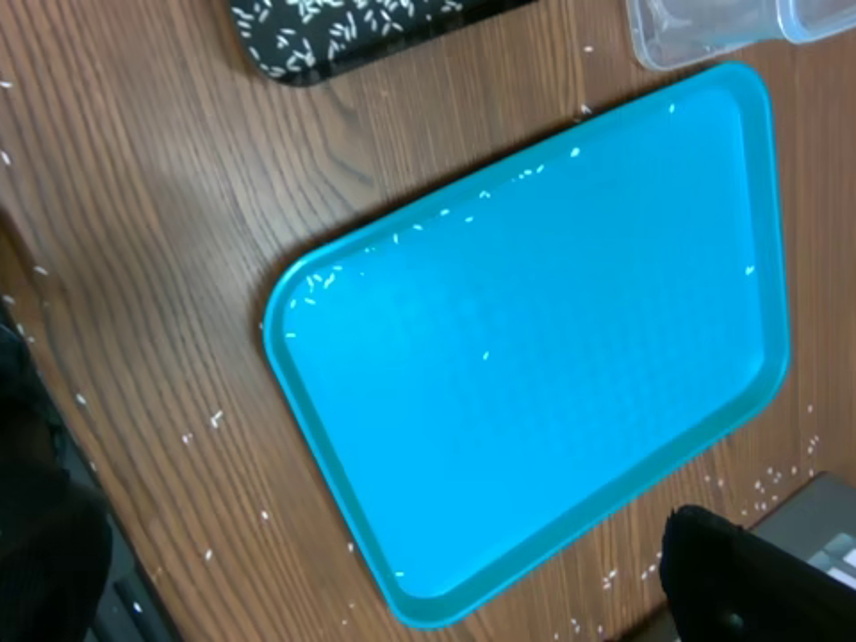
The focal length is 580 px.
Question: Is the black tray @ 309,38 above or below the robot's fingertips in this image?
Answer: Above

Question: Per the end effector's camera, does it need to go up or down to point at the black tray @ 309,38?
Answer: Up

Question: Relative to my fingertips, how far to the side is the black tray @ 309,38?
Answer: 4.2 centimetres to the left

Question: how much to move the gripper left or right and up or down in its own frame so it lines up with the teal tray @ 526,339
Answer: 9.7 centimetres to the right; 11.8 centimetres down

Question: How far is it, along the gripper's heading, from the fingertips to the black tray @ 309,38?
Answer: 26.5 centimetres

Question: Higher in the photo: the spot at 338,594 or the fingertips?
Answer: The fingertips

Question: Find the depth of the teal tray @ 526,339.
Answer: 40.9 centimetres

